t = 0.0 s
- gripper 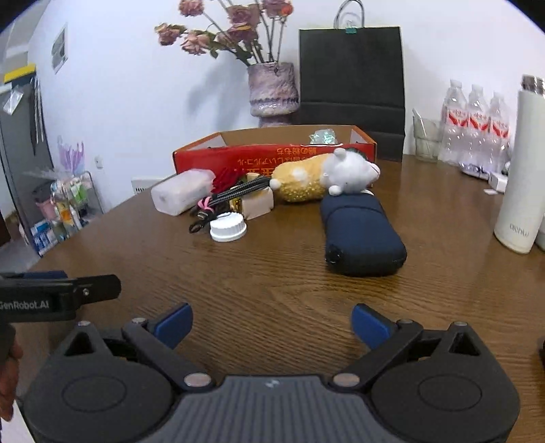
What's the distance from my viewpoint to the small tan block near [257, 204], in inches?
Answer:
About 11.7 in
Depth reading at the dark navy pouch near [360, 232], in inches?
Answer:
About 7.8 in
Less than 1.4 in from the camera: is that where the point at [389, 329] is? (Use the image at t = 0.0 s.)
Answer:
No
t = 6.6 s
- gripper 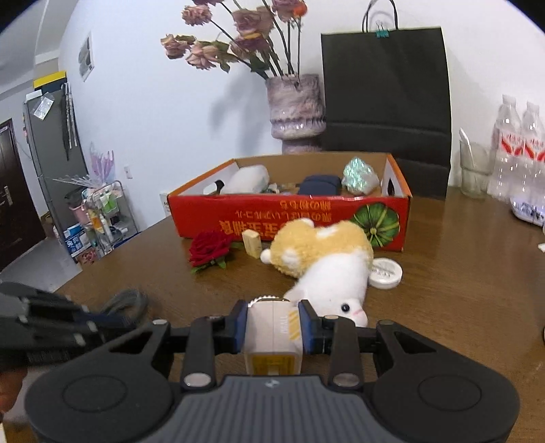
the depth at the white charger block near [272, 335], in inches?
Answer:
About 4.3 in
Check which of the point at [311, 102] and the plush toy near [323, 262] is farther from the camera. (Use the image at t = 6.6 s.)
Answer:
The point at [311, 102]
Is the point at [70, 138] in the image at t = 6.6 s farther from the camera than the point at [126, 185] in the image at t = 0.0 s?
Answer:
Yes
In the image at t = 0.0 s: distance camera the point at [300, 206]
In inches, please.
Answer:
About 12.6 in
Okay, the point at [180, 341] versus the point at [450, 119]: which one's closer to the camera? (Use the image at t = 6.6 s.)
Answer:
The point at [180, 341]
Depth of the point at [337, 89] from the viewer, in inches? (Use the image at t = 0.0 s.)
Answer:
About 19.1 in
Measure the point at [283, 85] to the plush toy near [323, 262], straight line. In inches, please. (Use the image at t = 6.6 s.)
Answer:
About 16.7 in
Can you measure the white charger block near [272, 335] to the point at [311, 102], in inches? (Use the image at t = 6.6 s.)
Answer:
About 19.6 in
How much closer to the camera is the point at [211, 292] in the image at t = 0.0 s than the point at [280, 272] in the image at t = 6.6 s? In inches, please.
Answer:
2.9 in
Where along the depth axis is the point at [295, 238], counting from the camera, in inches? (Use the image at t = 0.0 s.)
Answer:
About 10.2 in
